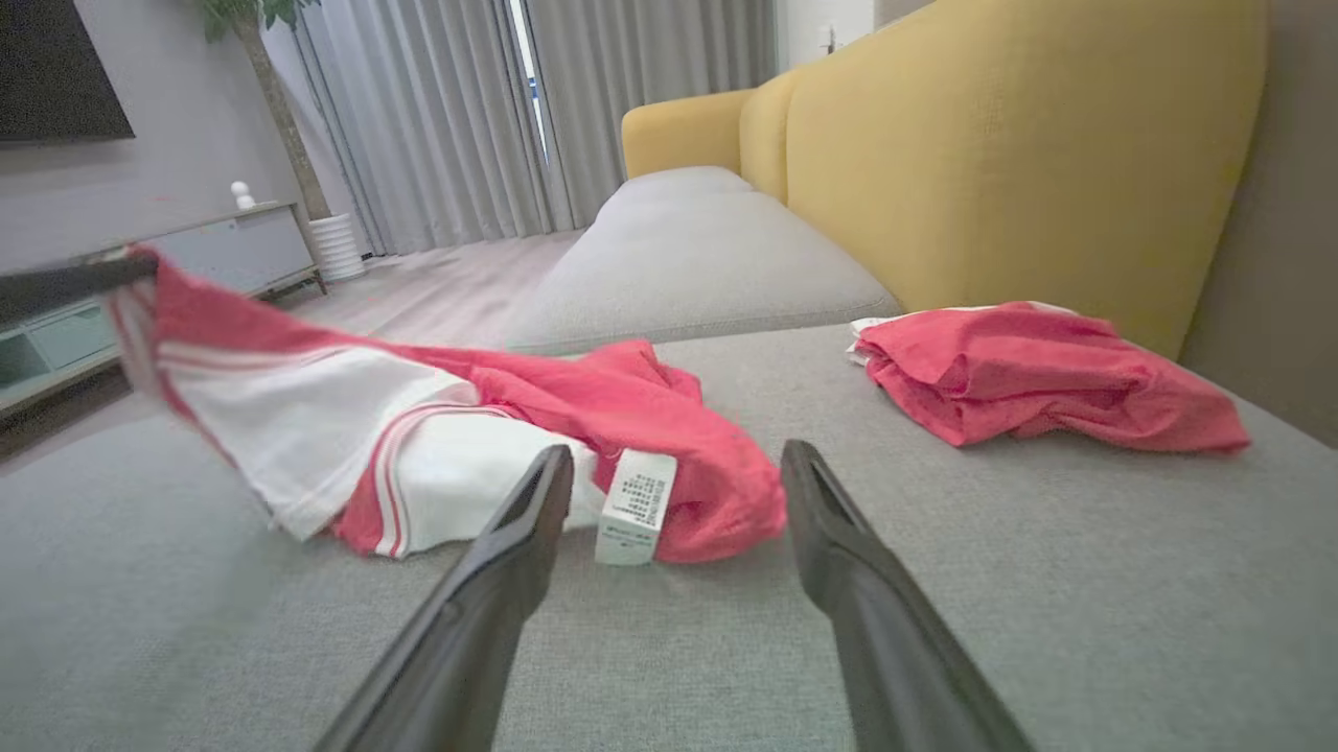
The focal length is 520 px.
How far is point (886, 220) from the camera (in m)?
0.725
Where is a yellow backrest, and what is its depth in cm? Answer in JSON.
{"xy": [1019, 132], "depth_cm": 49.0}
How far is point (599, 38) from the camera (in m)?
3.062
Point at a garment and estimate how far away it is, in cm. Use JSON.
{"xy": [1024, 369], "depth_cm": 25.7}
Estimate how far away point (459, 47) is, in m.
3.106
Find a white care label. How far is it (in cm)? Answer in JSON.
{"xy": [643, 476], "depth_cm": 22.2}
